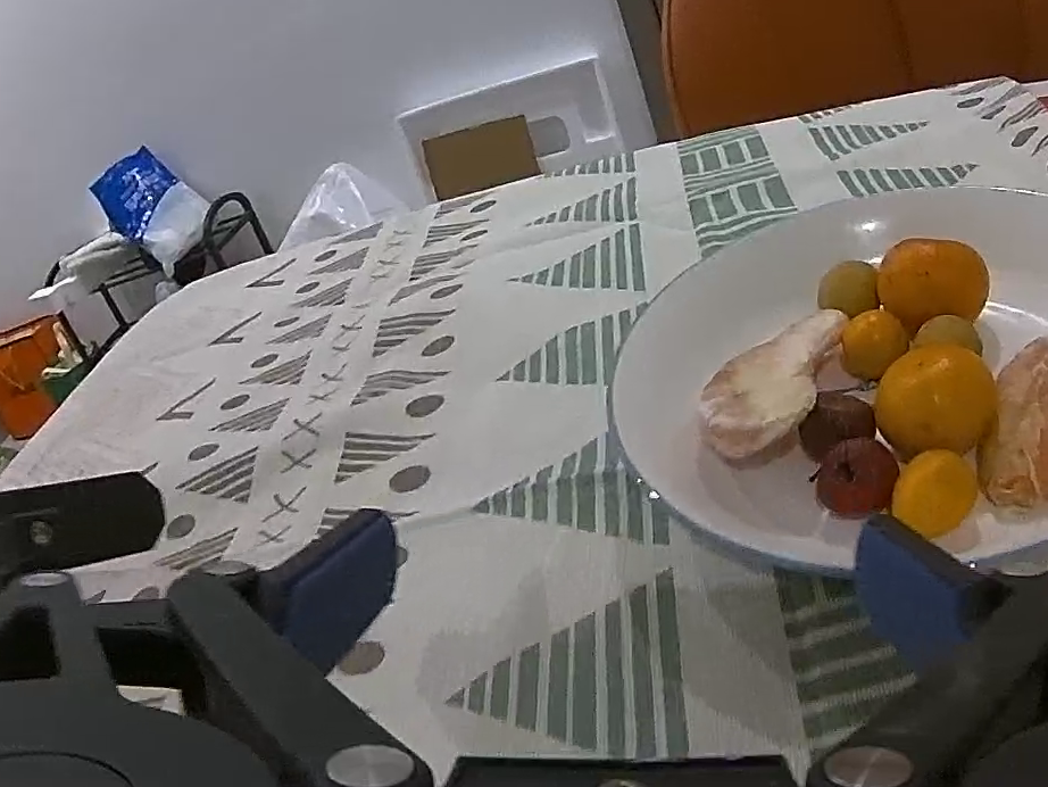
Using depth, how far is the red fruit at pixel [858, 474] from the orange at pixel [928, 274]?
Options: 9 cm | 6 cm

9 cm

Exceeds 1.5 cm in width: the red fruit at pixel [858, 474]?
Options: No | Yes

Yes

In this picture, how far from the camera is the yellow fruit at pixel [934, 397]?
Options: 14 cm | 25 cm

25 cm

